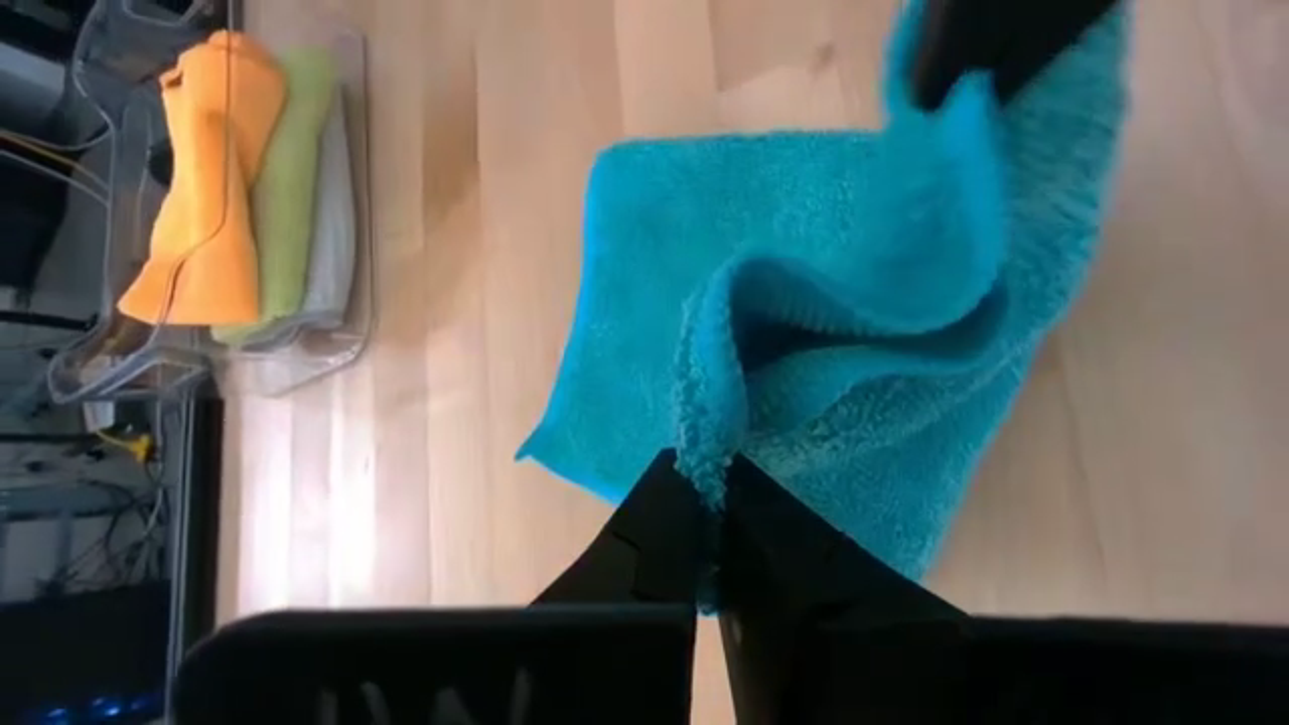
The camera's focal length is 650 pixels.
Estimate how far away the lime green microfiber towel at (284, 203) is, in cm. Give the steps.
Physical span ≈ 17.7 cm
Edge pixels: (252, 333), (324, 50)
Span in the image = sqrt((324 - 252)^2 + (333 - 50)^2) = 292 px
Distance = focal length * physical span / span in the image = 650 * 17.7 / 292 = 39.4 cm
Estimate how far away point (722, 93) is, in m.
0.26
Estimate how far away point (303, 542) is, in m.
0.40
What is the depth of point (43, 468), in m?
2.77
